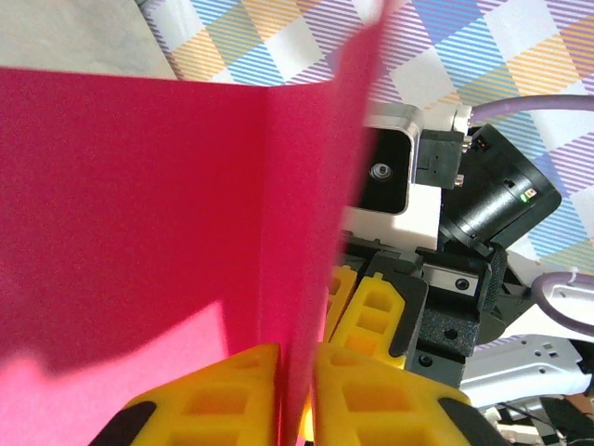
**Is the camera more than 13 centimetres away from point [526, 205]? Reply YES or NO.**
YES

**Is the camera more than 8 centimetres away from point [438, 180]? Reply YES or NO.**
YES

**Is the camera more than 200 centimetres away from point [473, 92]? Reply YES or NO.**
NO

**Is the camera more than 90 centimetres away from point [246, 75]? Reply YES or NO.**
NO

**Is the camera more than 3 centimetres away from point [447, 394]? Reply YES or NO.**
YES

**Is the camera more than 10 centimetres away from point [583, 334]? Reply YES or NO.**
YES

**What's the depth to point [412, 245] (cm)? Roughly is fine. Don't use digits.**
Eighteen centimetres

